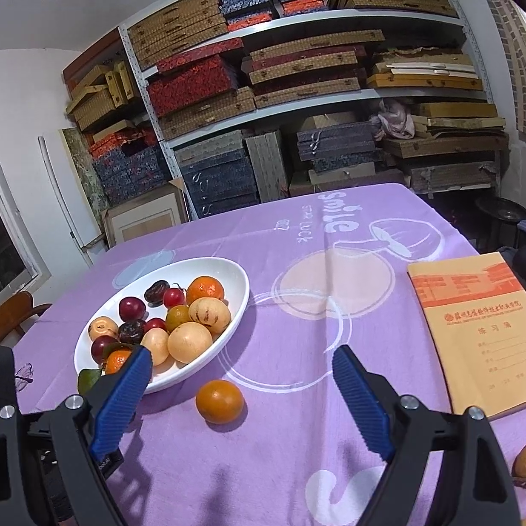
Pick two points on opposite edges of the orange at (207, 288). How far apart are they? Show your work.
Real size ≈ 4.3 cm
Opposite edges: (186, 293), (221, 285)
Size in the image = √((221 − 186)² + (293 − 285)²) = 36 px
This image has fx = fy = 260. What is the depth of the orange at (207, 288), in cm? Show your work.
Depth = focal length × real size ÷ size in the image = 260 × 4.3 ÷ 36 = 31.1 cm
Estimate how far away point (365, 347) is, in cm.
22.3
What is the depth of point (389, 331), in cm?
22.7
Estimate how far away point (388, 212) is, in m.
0.441
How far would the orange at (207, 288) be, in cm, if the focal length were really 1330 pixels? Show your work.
Depth = focal length × real size ÷ size in the image = 1330 × 4.3 ÷ 36 = 158.9 cm
